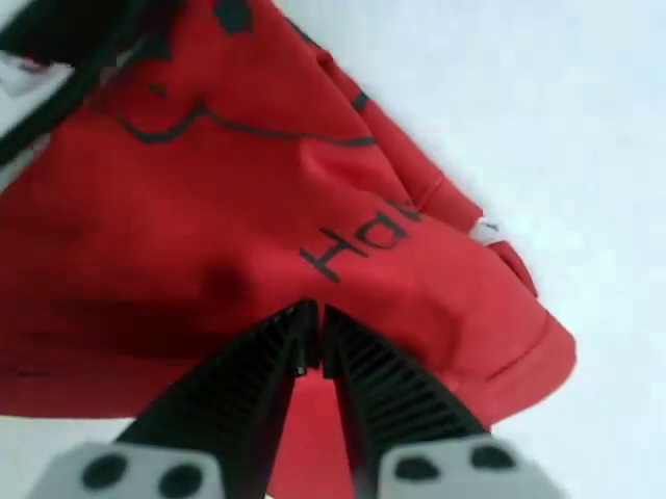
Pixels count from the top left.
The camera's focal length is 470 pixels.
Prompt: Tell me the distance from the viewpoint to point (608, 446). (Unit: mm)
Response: Depth: 199 mm.

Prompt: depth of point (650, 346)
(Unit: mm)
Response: Looks like 195 mm.

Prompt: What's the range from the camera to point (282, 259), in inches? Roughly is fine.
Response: Close to 6 in.

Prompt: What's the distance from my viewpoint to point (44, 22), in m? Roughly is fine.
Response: About 0.16 m.

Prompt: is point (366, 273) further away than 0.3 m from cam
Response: nope

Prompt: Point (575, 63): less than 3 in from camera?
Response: nope

